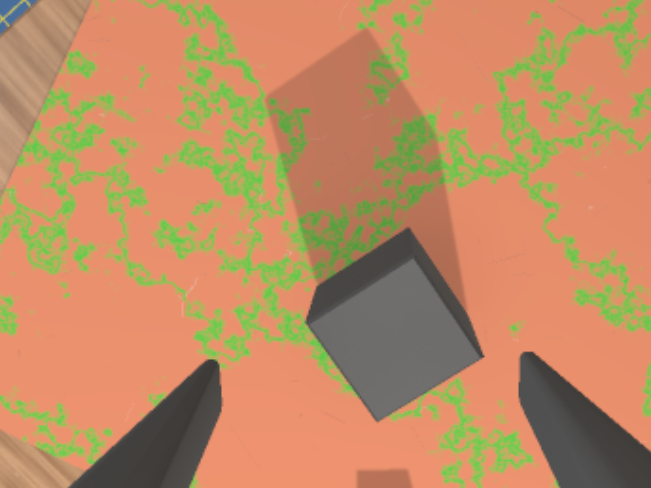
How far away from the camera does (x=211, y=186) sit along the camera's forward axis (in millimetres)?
293

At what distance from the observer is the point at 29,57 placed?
288 mm

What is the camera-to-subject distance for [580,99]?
0.272 meters

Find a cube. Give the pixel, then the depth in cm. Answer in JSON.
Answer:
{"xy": [392, 326], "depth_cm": 25.0}

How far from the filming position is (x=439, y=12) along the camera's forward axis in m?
0.269

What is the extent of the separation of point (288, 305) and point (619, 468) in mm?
210

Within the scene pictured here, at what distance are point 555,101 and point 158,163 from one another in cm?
17.1

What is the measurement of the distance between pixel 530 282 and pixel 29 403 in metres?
0.235

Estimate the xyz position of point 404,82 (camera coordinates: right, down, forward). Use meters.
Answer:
(0.033, -0.068, 0.276)

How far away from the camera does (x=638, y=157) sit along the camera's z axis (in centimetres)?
27.5

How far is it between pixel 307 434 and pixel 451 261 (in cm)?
10.5

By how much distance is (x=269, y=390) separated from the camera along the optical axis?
313mm

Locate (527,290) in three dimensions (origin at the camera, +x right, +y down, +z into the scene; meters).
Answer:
(0.089, 0.021, 0.293)

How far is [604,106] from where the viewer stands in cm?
27.2

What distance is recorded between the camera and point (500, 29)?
26.8 cm
